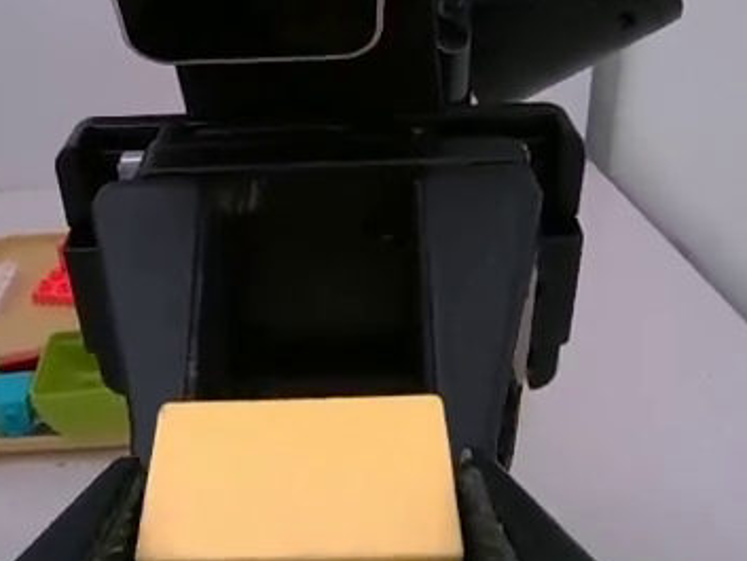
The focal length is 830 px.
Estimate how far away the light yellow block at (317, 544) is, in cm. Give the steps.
Real span ≈ 3.1 cm
Edges: (138, 544), (460, 544)
Span in pixels = 460 − 138 = 322 px
Distance from the camera = focal length × real span ÷ span in pixels = 830 × 3.1 ÷ 322 = 8.0 cm
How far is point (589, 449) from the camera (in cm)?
47.1
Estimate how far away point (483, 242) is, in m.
0.13
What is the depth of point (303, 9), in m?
0.13
